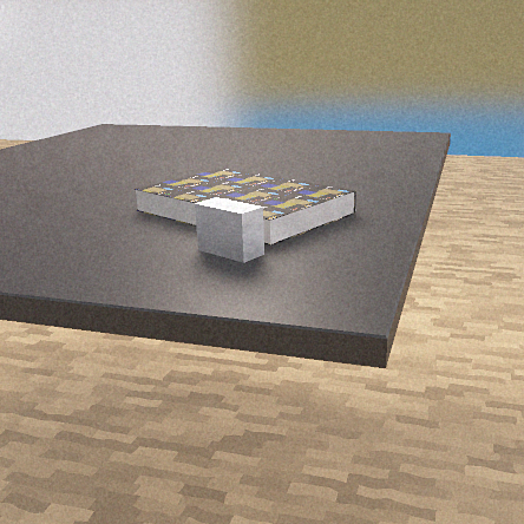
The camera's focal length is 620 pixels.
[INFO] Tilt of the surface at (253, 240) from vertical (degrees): 0 degrees
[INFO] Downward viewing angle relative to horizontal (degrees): 20 degrees
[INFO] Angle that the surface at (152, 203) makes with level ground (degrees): 90 degrees
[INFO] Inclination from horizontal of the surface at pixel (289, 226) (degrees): 90 degrees
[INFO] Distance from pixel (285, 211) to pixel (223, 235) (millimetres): 95 mm
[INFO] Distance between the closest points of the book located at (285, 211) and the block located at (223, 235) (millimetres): 27 mm
